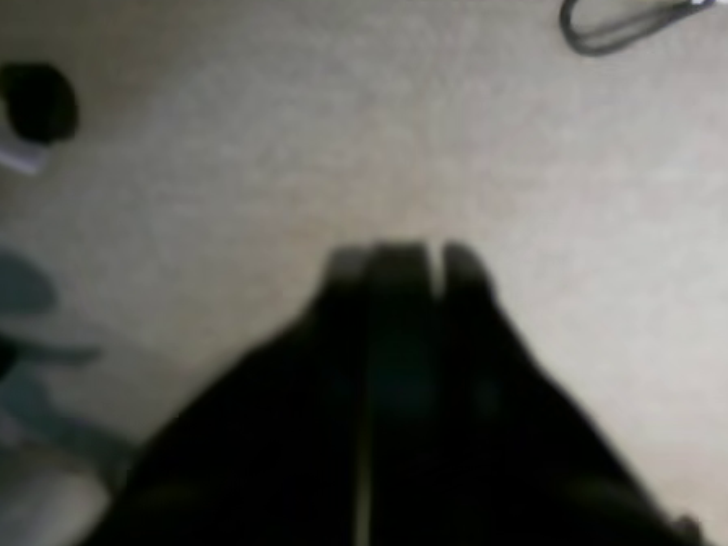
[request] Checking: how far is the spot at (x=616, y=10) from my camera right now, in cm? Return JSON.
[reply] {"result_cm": 39.0}
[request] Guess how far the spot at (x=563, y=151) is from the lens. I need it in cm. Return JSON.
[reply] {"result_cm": 44.0}
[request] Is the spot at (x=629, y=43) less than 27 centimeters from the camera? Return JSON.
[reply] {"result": false}
